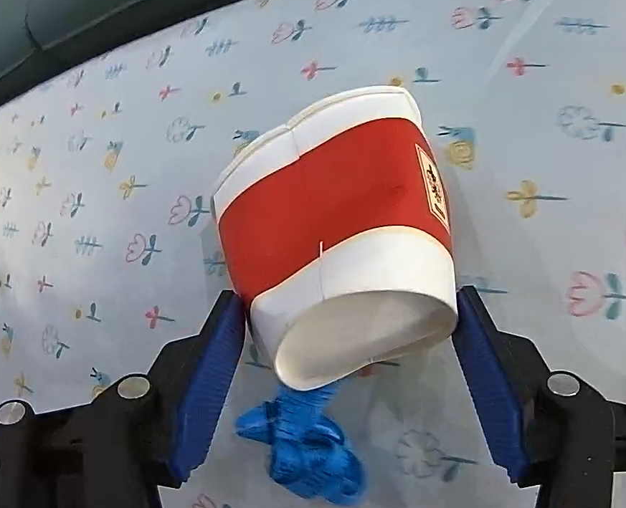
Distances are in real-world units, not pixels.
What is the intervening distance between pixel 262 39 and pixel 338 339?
18.4cm

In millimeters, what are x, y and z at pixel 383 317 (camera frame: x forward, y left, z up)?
(104, -16, -15)

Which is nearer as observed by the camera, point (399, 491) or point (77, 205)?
point (399, 491)

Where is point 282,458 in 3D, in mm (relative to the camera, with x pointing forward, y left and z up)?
(131, 11, -66)

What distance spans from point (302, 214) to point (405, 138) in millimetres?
38

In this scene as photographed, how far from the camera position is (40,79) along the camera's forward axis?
75.6cm

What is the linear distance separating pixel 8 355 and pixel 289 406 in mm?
203

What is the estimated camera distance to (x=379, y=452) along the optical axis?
0.455 ft

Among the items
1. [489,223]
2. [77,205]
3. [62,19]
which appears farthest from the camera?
[62,19]

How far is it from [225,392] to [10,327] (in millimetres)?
213

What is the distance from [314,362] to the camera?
0.386 feet

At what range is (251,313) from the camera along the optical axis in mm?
117

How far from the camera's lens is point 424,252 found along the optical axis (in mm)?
101

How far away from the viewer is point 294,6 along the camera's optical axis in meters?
0.23

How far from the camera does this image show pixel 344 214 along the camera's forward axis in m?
0.11

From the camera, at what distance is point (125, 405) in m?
0.07

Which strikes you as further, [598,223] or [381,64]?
[381,64]

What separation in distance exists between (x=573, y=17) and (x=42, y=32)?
2.849ft

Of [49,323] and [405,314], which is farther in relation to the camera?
[49,323]

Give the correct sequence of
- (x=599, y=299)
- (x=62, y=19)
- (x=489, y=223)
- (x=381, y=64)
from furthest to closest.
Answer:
(x=62, y=19)
(x=381, y=64)
(x=489, y=223)
(x=599, y=299)

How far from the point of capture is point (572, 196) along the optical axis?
5.45 inches

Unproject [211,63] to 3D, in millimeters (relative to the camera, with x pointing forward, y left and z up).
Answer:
(235, 60, 108)

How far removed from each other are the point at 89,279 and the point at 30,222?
8.9cm
